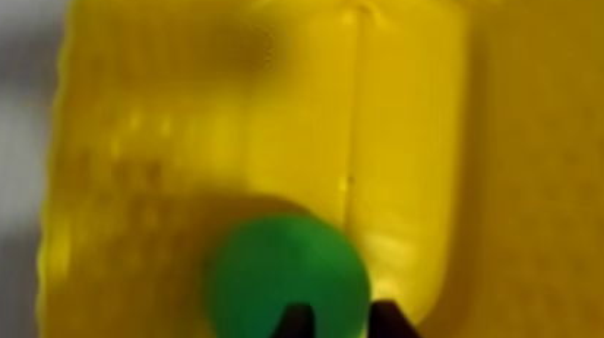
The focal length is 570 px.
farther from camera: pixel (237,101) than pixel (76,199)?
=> yep
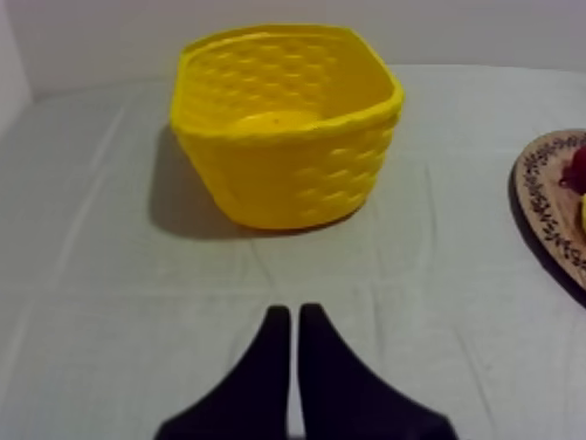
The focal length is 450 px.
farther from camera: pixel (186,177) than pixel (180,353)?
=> yep
